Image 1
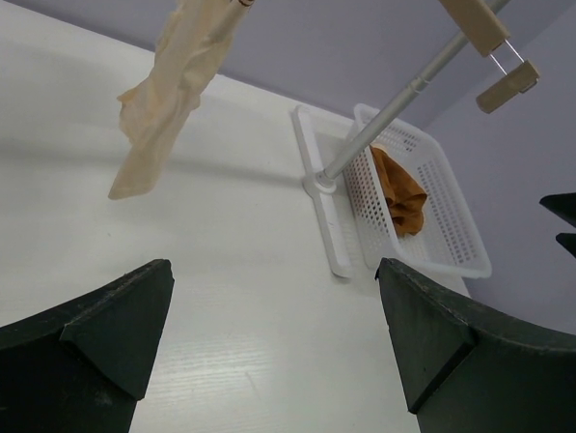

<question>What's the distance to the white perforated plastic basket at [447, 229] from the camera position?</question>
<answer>about 778 mm</answer>
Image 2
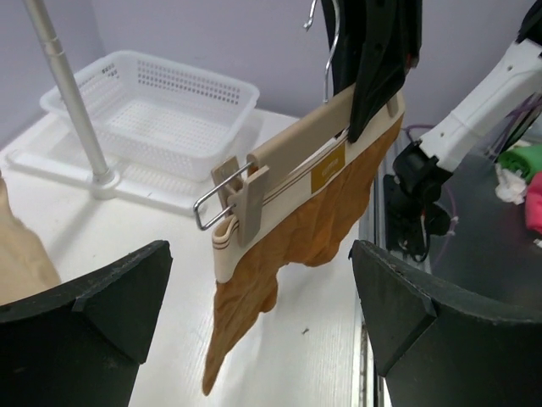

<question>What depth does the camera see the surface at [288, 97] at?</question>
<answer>about 849 mm</answer>
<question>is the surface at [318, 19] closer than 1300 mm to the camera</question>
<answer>yep</answer>
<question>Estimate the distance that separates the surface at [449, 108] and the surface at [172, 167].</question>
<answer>about 652 mm</answer>
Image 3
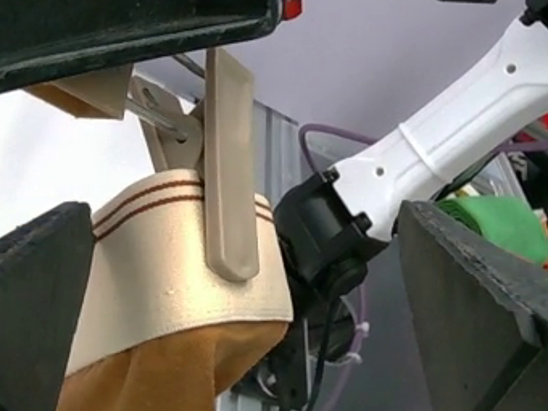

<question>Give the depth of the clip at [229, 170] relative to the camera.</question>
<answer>about 146 mm</answer>
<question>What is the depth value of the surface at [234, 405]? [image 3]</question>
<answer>about 504 mm</answer>
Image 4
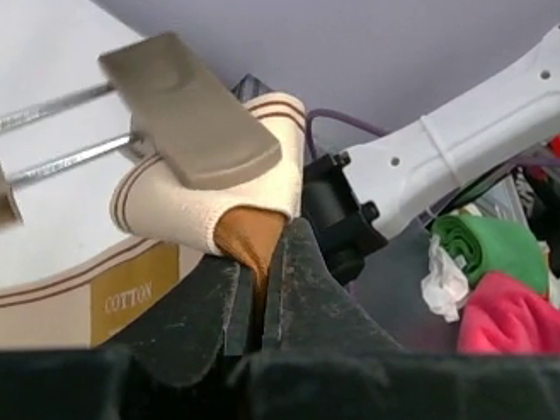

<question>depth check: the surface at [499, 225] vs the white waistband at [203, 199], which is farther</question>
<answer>the surface at [499, 225]</answer>
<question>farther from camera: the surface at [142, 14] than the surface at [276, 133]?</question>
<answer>yep</answer>
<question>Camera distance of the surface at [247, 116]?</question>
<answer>about 131 mm</answer>
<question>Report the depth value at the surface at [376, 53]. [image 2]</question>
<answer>about 258 mm</answer>
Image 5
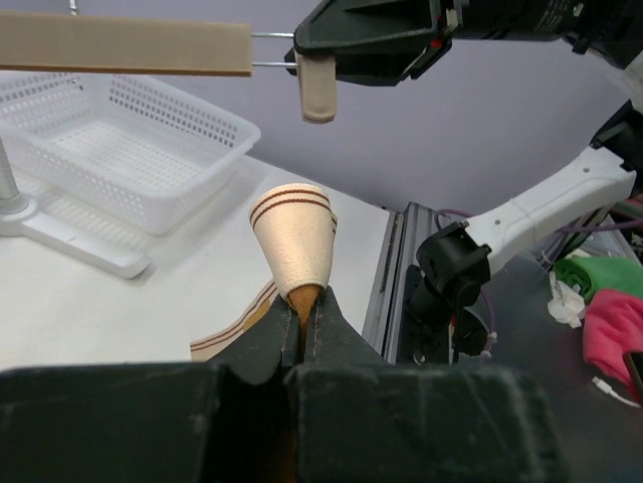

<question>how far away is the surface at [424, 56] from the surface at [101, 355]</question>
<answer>about 399 mm</answer>
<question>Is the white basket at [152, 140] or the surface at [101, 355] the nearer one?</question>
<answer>the surface at [101, 355]</answer>
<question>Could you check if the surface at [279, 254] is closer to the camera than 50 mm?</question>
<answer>nope</answer>
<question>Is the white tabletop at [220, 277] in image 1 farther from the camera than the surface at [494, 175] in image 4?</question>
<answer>nope</answer>
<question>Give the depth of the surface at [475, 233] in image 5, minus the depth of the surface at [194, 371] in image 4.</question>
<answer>404 mm</answer>
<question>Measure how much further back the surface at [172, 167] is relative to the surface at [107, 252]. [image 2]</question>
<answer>about 93 mm</answer>
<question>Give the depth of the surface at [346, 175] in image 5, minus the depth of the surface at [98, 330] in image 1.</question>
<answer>709 mm</answer>
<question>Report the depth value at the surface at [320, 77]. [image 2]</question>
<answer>about 795 mm</answer>
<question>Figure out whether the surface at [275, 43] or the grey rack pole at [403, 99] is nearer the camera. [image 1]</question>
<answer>the grey rack pole at [403, 99]</answer>
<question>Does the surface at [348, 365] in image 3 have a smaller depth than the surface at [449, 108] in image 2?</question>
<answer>yep</answer>
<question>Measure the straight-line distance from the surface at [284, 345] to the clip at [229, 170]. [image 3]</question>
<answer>about 421 mm</answer>
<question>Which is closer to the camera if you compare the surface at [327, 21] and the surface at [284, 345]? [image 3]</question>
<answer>the surface at [284, 345]</answer>
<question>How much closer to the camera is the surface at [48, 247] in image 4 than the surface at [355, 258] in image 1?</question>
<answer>182 mm</answer>
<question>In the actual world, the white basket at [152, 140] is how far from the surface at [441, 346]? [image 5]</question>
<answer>about 590 mm</answer>
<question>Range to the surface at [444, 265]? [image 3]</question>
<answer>about 116 mm</answer>
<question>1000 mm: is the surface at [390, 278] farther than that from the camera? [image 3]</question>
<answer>nope</answer>
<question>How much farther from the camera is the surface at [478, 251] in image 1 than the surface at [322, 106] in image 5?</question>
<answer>480 mm</answer>
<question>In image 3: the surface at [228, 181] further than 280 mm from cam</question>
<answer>nope</answer>
